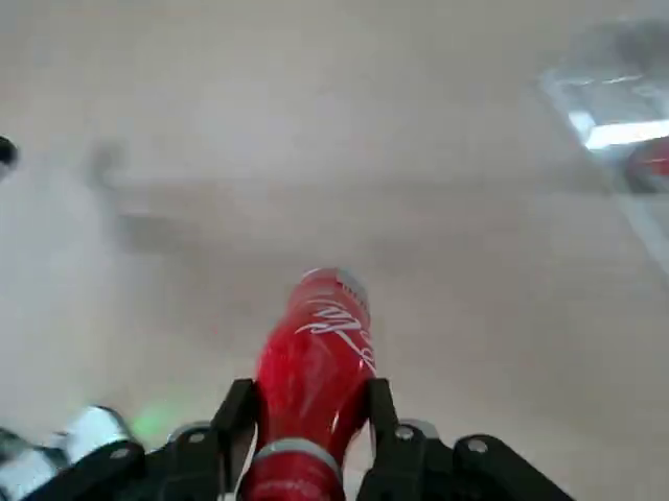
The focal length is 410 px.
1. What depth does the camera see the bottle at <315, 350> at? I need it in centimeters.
15.4
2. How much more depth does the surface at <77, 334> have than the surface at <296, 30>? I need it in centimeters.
12.0
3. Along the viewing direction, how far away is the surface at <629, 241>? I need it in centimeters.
42.5
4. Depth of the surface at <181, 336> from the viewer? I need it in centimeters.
60.3
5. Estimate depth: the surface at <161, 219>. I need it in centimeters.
66.8
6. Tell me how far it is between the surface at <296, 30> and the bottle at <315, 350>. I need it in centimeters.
51.1
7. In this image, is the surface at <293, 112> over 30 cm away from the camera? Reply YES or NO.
YES
